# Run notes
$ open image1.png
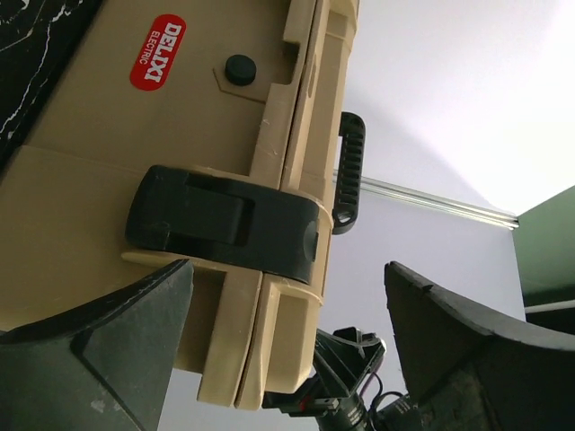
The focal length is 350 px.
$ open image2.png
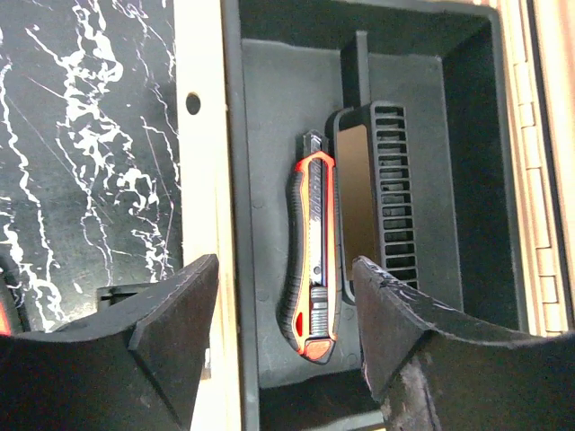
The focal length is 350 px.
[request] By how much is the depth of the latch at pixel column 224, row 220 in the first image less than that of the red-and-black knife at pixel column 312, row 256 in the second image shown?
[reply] 0.044 meters
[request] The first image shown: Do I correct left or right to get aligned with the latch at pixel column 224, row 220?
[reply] left
